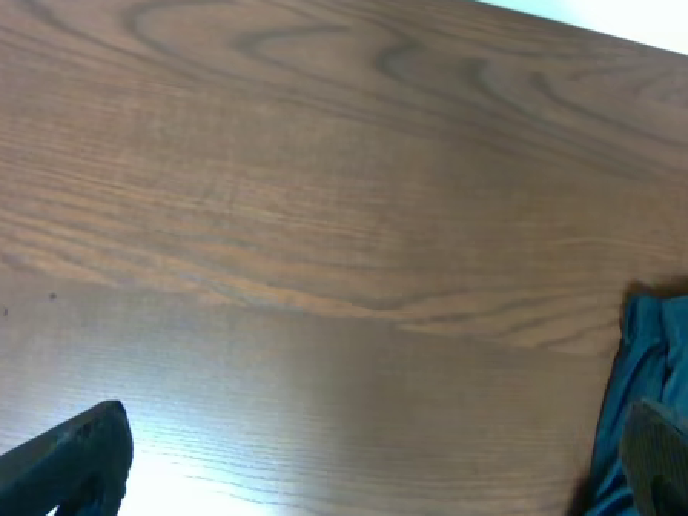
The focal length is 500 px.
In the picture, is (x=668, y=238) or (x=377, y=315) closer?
(x=377, y=315)

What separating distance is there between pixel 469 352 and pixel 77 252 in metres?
0.37

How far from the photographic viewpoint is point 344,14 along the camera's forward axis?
0.50 meters

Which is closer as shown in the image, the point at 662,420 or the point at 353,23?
the point at 662,420

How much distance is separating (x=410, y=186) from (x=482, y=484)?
0.29 meters

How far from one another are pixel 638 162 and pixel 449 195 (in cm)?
21.8

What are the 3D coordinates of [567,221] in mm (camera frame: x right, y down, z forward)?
(230, -37, 498)

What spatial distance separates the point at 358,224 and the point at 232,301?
0.14 meters

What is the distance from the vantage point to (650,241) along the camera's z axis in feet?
1.66

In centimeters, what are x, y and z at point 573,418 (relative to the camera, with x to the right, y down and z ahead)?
(22.6, 15.8, 47.5)

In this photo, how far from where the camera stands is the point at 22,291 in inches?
17.23

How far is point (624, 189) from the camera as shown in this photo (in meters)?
0.51

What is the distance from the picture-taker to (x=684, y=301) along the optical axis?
0.47 m

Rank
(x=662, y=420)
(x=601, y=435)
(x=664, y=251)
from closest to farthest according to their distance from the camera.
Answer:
(x=662, y=420), (x=601, y=435), (x=664, y=251)

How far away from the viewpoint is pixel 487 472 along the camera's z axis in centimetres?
46.1

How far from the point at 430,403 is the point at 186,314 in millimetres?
237

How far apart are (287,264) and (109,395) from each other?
0.615ft

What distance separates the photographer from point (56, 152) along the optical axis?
1.488 ft

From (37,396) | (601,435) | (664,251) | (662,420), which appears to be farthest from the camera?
(664,251)

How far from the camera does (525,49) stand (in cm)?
51.6

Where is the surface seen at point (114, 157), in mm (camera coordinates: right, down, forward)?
(-206, -91, 459)

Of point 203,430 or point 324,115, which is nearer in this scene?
point 203,430

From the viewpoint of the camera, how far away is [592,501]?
0.45m
